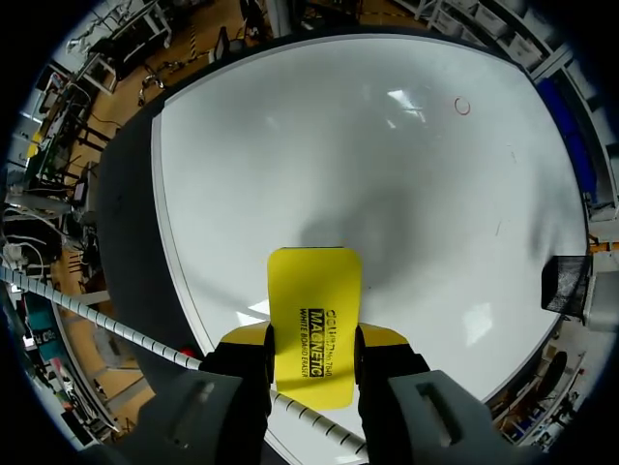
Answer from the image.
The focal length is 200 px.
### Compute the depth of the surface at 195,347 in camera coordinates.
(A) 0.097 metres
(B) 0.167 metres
B

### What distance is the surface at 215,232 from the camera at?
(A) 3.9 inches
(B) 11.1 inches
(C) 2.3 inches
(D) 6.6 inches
D

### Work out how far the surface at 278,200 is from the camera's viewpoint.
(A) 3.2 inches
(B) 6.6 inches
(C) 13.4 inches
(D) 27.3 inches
B

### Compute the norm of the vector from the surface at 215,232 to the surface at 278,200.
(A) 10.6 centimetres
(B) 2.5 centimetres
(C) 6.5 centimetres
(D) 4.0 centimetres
C

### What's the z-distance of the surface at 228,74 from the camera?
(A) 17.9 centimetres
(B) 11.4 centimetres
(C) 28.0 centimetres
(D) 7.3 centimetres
A

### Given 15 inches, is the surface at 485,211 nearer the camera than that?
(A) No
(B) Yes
B

